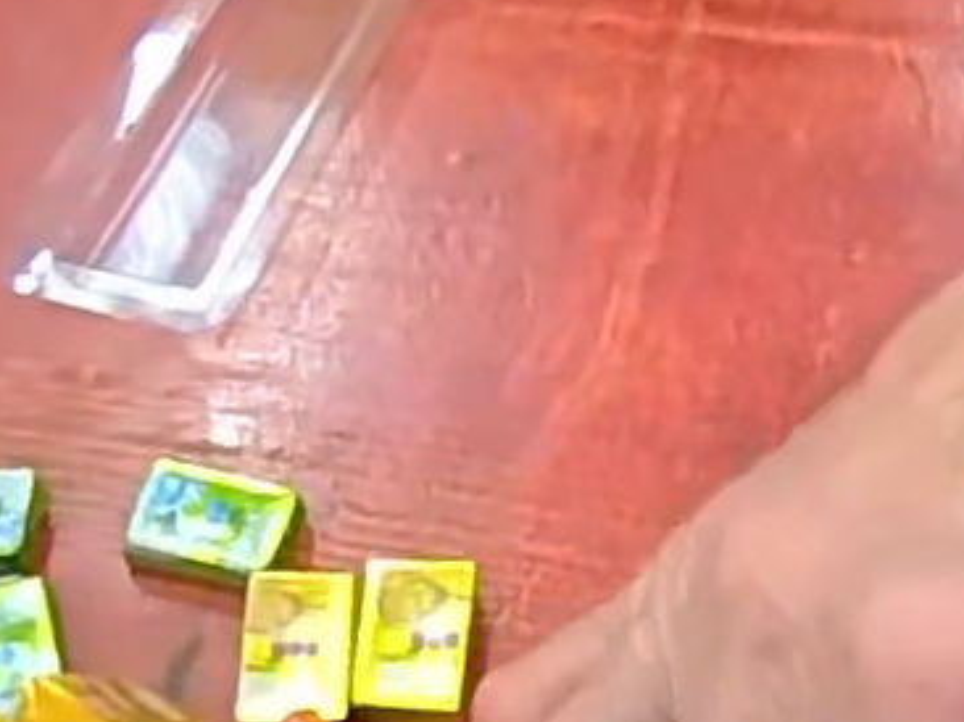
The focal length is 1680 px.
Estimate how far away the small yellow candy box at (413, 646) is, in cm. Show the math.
Endpoints: (415, 559), (416, 715)
Physical size ≈ 2.4 cm
Size in pixels = √((416 - 415)² + (715 - 559)²) = 156 px
Depth = focal length · physical size / size in pixels = 1680 · 2.4 / 156 = 25.8 cm
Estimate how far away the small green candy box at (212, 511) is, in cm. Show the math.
Endpoints: (133, 503), (288, 542)
Physical size ≈ 2.6 cm
Size in pixels = √((288 - 133)² + (542 - 503)²) = 160 px
Depth = focal length · physical size / size in pixels = 1680 · 2.6 / 160 = 27.3 cm
